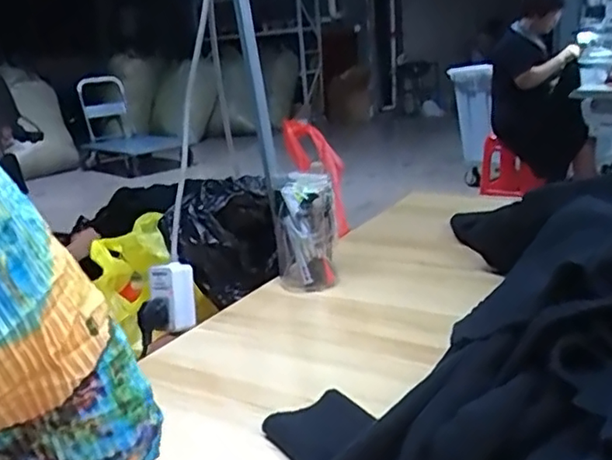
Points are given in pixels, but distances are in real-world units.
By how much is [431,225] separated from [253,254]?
35.8 centimetres

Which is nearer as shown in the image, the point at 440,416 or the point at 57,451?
the point at 57,451

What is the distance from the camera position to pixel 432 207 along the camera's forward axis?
1.194m

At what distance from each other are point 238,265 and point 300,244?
107mm

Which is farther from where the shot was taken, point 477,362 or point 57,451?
point 477,362

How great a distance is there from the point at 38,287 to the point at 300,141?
3.183 ft

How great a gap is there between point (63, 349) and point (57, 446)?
0.044 meters

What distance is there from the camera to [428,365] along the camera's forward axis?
2.017ft

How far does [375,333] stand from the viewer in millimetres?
708

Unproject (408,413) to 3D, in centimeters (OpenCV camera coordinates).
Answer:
(7.4, 13.3, 44.6)

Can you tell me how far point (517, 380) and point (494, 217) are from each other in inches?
20.43

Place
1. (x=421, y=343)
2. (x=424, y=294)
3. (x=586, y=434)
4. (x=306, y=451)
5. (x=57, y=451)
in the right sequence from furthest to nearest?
(x=424, y=294)
(x=421, y=343)
(x=306, y=451)
(x=586, y=434)
(x=57, y=451)

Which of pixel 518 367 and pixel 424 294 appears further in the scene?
pixel 424 294

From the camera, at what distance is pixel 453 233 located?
1028 mm

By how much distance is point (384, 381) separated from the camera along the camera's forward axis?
23.47 inches

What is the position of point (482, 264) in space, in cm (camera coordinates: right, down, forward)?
(24.4, 4.8, 85.3)

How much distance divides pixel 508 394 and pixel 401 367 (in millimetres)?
226

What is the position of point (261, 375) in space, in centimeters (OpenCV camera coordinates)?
(-4.6, 15.0, 63.5)

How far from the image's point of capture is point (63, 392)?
0.774 ft

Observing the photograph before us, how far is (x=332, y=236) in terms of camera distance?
2.766ft

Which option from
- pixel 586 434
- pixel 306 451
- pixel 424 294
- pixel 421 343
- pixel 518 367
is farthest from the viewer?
pixel 424 294

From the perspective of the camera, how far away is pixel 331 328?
2.364 ft

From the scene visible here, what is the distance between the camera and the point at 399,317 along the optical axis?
75.3 cm
